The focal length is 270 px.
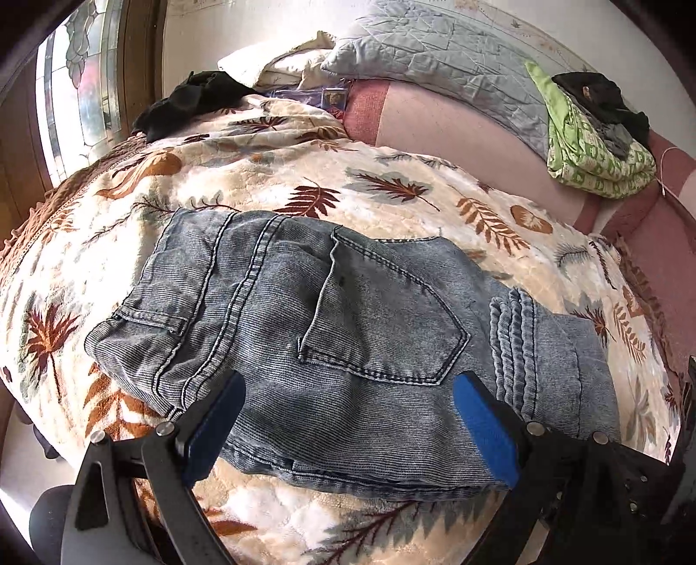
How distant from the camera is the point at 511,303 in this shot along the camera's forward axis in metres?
0.241

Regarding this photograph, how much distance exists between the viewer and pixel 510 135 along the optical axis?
48.0cm

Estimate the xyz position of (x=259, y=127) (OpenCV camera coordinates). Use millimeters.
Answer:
(-186, -362, 457)

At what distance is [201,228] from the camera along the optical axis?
18.7cm

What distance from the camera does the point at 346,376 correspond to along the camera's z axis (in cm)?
15.2

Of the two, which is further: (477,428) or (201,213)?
(201,213)

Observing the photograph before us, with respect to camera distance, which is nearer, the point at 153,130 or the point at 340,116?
the point at 153,130

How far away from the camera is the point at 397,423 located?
0.455 feet

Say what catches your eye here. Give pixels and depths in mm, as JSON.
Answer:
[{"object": "leaf-print blanket", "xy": [270, 174], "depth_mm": 341}, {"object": "pants", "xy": [348, 347], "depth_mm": 163}, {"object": "back pocket", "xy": [383, 321], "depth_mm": 187}]

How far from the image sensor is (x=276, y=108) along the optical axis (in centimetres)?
51.2

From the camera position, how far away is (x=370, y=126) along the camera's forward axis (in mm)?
547

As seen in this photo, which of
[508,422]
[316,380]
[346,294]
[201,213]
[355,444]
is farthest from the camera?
[201,213]

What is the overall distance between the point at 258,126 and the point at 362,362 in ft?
1.766

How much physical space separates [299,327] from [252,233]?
0.084 meters

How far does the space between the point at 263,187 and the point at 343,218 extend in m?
0.118

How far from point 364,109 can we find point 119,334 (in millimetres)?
656

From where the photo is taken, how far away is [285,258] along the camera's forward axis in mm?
176

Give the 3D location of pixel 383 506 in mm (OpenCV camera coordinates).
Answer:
(22, 127, 125)
